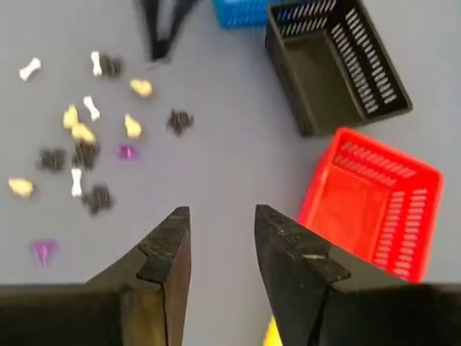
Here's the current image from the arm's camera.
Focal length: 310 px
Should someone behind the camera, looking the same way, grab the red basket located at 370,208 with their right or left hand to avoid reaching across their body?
right
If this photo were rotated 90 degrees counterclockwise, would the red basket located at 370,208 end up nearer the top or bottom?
top
